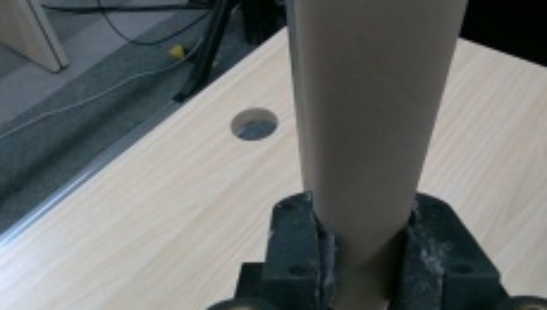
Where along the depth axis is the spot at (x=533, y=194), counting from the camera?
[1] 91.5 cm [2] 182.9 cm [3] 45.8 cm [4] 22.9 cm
3
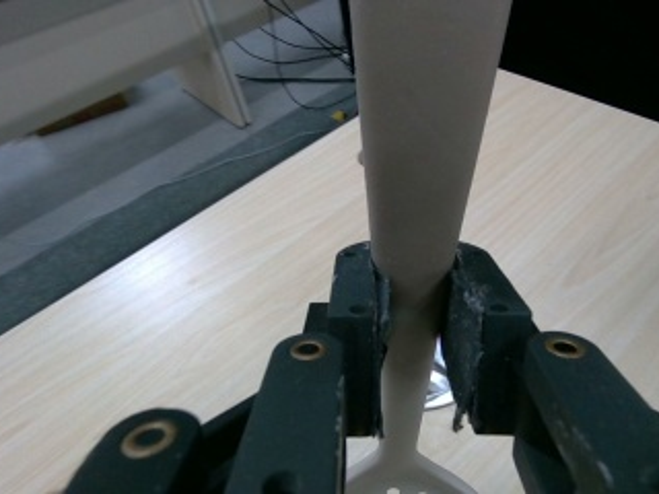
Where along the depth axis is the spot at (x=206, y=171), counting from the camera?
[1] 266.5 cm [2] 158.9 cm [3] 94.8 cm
2
